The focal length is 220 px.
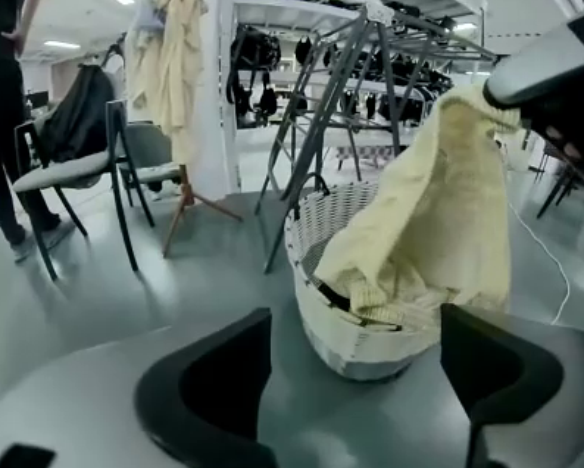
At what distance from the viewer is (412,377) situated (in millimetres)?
508

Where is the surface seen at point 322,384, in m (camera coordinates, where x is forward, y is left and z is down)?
(0.541, -0.061, 0.398)

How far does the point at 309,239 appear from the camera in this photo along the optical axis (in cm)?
53.0

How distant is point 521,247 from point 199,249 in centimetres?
169.8

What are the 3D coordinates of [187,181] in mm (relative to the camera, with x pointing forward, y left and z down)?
(1003, 484, -224)

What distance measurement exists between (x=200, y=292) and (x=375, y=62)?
5.493 feet

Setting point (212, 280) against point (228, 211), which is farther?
point (228, 211)

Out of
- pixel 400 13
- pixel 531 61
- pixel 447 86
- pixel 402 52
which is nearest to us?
pixel 531 61

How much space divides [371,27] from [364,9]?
0.054 m

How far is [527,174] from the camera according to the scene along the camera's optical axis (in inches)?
78.59

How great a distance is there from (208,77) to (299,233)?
1012mm

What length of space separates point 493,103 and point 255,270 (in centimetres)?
88.8

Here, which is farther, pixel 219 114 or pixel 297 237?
pixel 219 114

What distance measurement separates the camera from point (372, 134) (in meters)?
1.544

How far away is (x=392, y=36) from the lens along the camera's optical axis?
3.447ft

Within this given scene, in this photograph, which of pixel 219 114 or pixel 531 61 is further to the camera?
pixel 219 114

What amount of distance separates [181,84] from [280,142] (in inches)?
18.67

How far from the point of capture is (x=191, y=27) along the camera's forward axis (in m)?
0.581

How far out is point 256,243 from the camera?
3.376 ft

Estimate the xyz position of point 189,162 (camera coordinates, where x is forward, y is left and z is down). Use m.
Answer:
(0.858, 0.418, -0.268)

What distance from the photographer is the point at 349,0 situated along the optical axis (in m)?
0.942

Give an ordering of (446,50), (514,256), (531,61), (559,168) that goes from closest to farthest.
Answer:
(531,61)
(514,256)
(446,50)
(559,168)

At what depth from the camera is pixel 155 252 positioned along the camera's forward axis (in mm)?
996
